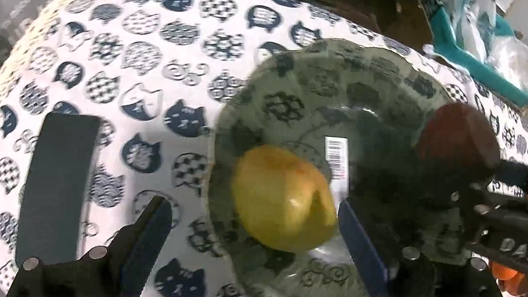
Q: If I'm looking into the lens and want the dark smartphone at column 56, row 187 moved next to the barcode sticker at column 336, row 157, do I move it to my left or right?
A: left
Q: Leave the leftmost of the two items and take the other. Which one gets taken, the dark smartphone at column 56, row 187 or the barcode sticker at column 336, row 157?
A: the barcode sticker
